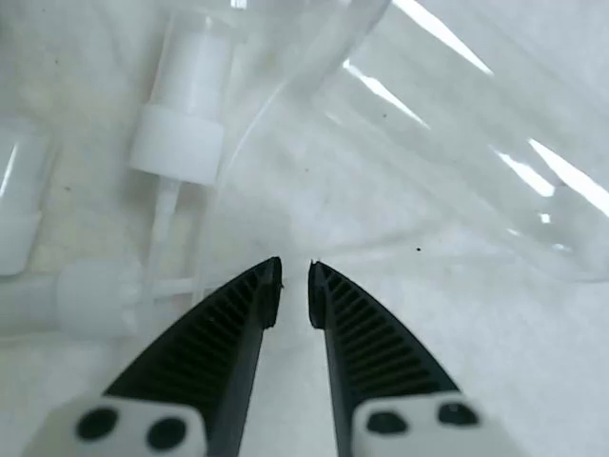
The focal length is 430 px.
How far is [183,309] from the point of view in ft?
0.50

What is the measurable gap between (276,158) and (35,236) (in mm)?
84

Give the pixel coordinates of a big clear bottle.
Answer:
(457, 144)

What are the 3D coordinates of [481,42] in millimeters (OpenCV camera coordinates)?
(57, -63, 145)

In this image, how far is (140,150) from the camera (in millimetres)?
135

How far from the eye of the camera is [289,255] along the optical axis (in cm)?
15.2

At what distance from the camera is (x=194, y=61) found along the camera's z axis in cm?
13.5

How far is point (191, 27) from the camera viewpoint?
134mm

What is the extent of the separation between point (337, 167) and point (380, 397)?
3.24 inches

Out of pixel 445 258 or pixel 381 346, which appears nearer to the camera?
pixel 381 346

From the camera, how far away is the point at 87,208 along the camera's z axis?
0.460ft

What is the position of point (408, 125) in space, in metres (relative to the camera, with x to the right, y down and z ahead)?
(0.033, -0.035, 0.146)

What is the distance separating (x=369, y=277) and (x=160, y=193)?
77 millimetres

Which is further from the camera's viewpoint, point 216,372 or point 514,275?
point 514,275

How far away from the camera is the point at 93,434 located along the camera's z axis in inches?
2.85

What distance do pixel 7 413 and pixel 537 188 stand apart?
20.1 centimetres

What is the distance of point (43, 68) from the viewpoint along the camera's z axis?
5.41 inches

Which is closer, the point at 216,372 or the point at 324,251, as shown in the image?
the point at 216,372
